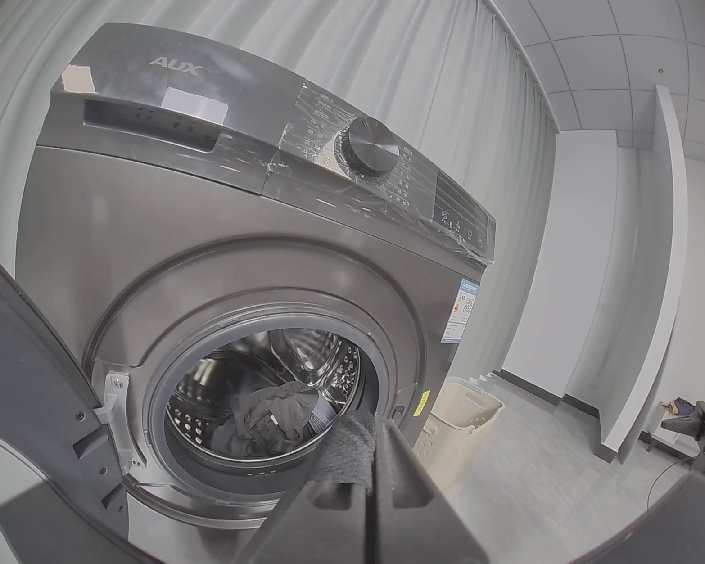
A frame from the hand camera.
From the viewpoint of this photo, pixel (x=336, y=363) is 62.9cm away.
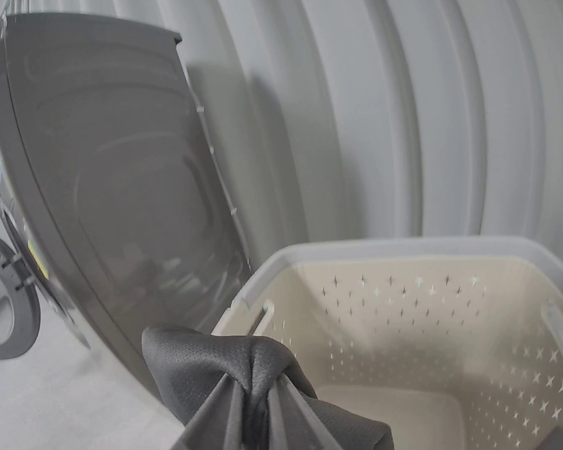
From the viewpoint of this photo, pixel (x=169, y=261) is 35.1cm away.
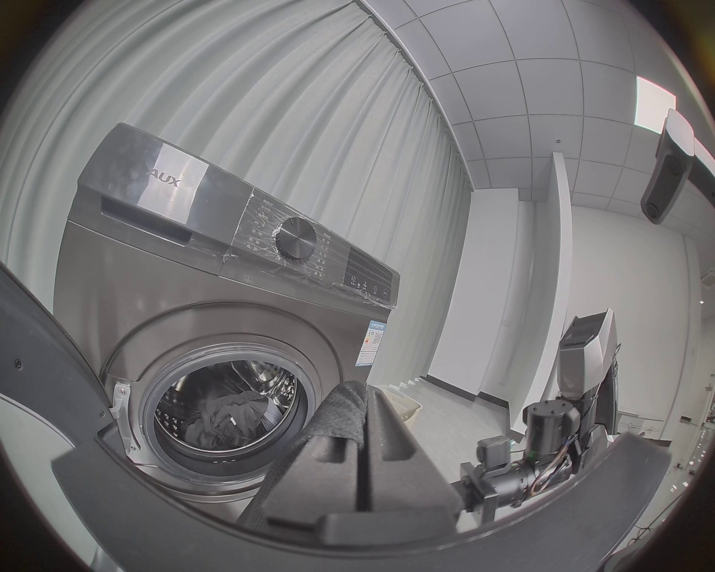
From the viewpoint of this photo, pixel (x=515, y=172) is 188.8cm away.
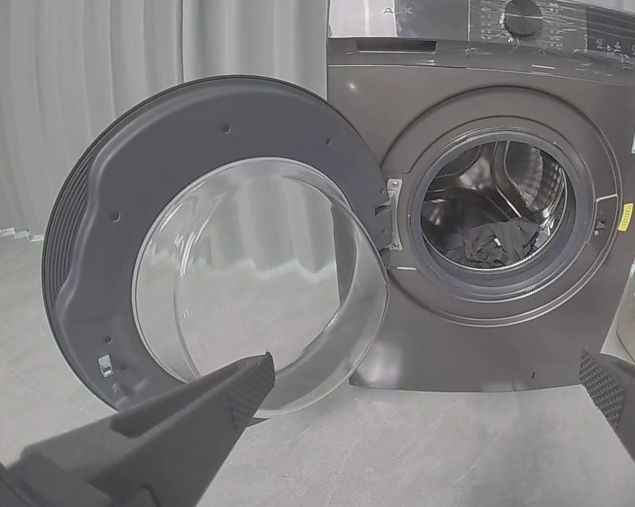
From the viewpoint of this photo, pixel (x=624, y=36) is 27.1cm away.
